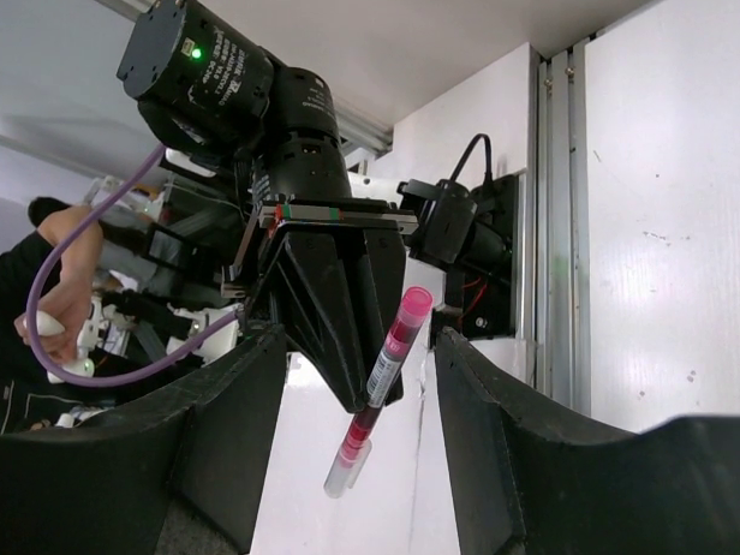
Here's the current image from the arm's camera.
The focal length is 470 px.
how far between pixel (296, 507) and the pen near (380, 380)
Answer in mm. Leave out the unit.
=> 657
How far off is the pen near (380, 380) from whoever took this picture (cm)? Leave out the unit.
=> 17.5
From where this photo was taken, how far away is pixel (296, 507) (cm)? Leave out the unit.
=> 73.6
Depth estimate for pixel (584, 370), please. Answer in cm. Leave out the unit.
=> 43.6
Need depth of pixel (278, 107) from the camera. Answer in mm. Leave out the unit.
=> 258
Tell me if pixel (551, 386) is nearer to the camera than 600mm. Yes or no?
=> yes
